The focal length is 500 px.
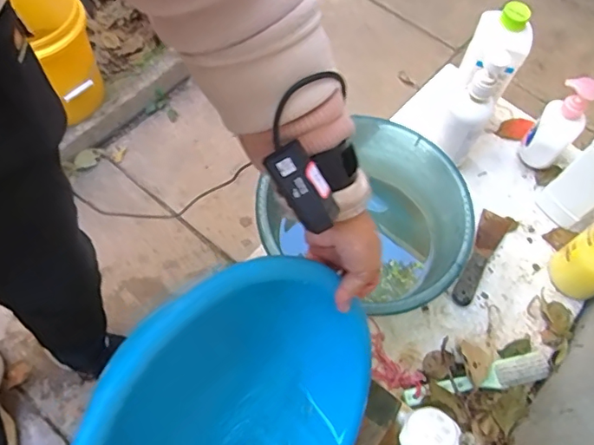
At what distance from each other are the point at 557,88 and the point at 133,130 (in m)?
1.216

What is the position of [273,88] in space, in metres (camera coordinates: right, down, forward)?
(-0.017, -0.100, 0.382)

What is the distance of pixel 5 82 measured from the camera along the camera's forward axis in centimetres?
47.6

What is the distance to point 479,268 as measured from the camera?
2.624 ft

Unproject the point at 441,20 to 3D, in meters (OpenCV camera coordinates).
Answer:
(0.456, -0.635, 1.618)

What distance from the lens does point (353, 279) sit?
47.2cm

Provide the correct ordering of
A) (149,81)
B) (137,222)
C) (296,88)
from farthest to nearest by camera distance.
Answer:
(149,81) → (137,222) → (296,88)

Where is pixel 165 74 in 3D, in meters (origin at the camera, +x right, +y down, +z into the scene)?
(-0.361, -0.405, 1.399)

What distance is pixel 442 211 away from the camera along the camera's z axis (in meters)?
0.794

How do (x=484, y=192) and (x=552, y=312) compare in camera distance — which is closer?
(x=552, y=312)

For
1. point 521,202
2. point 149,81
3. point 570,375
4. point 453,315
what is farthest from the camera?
point 149,81

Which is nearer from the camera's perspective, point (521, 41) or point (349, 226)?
point (349, 226)

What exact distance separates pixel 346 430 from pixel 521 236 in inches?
18.83

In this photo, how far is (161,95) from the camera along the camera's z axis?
139.7 cm

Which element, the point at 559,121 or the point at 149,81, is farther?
the point at 149,81

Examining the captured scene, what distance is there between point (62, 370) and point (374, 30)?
126.1 centimetres

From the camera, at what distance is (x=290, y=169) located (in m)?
0.384

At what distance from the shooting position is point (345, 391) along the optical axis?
56.8cm

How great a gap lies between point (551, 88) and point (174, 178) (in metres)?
1.119

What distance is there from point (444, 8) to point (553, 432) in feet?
4.683

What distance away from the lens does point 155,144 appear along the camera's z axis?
1.357 m

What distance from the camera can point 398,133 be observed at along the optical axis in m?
0.818

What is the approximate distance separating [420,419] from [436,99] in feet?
2.601
